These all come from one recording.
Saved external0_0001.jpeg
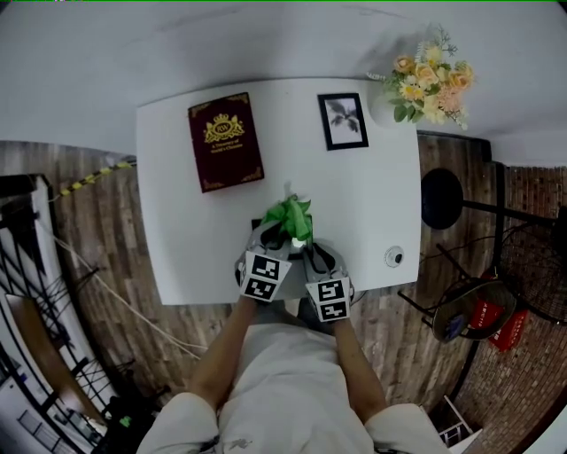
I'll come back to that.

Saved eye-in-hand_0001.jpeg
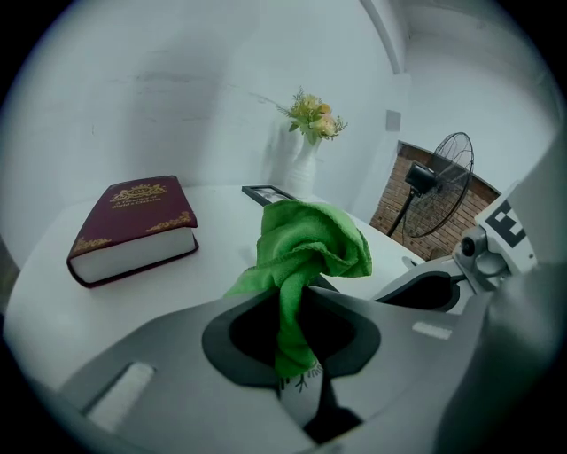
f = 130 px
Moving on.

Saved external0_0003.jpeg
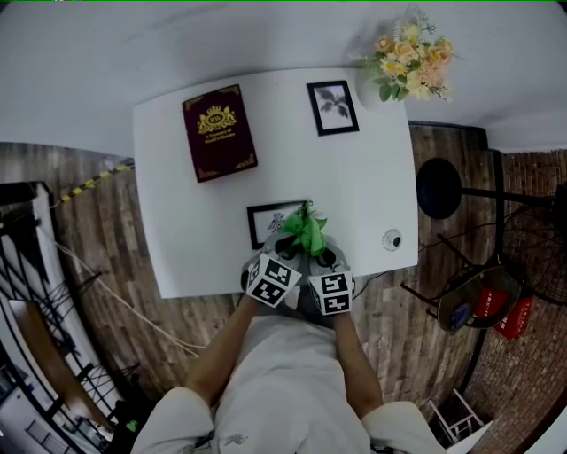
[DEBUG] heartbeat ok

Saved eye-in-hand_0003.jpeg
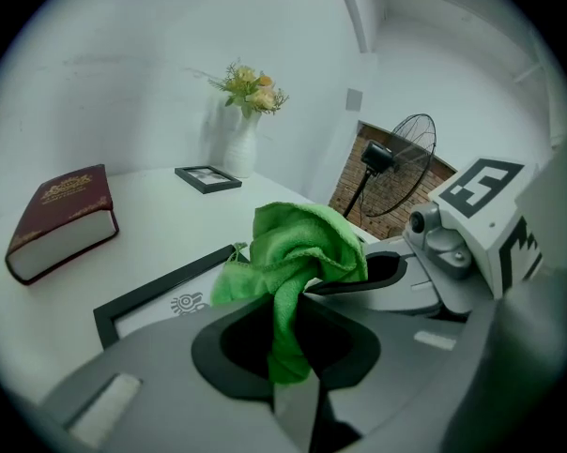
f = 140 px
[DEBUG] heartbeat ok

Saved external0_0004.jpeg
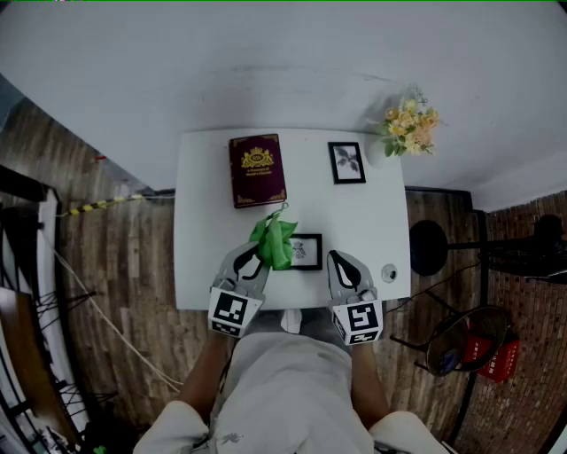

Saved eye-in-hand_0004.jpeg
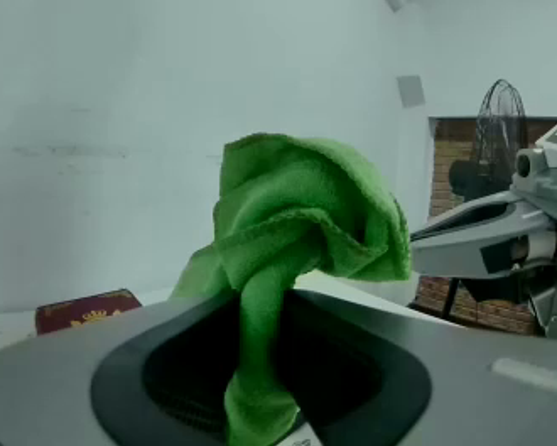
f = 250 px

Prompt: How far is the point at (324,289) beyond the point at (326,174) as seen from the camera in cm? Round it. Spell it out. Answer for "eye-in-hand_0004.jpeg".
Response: Fifty centimetres.

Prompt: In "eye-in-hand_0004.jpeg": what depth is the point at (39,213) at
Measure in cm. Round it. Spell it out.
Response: Thirty-one centimetres.

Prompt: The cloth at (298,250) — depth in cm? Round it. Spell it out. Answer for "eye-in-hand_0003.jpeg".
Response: Ten centimetres.

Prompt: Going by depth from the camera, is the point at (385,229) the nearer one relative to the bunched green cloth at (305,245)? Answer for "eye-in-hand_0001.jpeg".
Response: No.

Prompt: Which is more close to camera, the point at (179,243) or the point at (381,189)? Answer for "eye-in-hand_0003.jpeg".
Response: The point at (179,243).

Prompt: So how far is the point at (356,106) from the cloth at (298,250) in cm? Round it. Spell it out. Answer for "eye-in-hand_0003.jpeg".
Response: One hundred seventy centimetres.

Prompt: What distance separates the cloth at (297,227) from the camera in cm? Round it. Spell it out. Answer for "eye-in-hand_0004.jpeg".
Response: Ten centimetres.

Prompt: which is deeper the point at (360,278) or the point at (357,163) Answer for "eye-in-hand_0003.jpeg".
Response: The point at (357,163).

